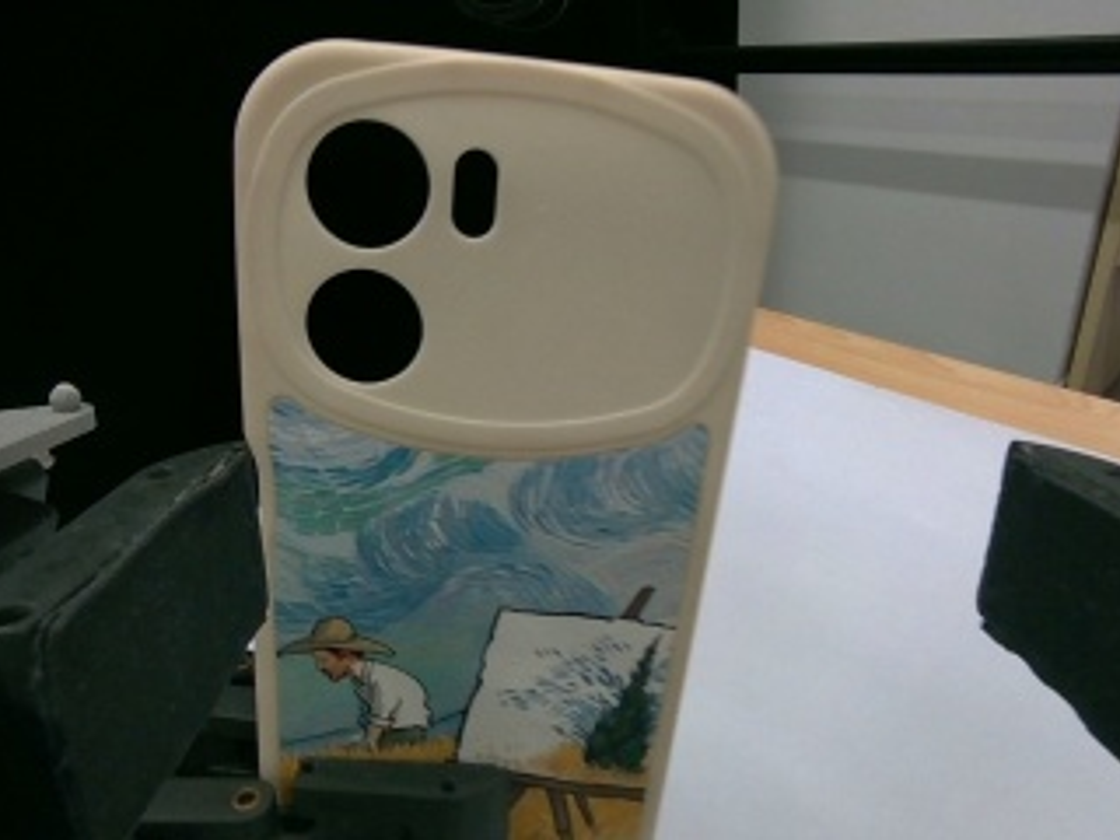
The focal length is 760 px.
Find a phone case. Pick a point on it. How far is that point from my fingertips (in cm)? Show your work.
Where the fingertips would meet: at (610, 463), depth ≈ 11.2 cm
Phone case: at (509, 208), depth ≈ 11.5 cm
Ahead = object depth - fingertip depth = 11.5 - 11.2 = 0.3 cm
Right of the fingertips ≈ -1.5 cm
Down from the fingertips ≈ -3.8 cm
Total distance = √(ahead² + right² + down²) = √(0.3² + (-1.5)² + (-3.8)²) = 4.1 cm
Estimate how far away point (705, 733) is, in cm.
29.0
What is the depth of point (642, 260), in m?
0.119
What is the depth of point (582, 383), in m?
0.125
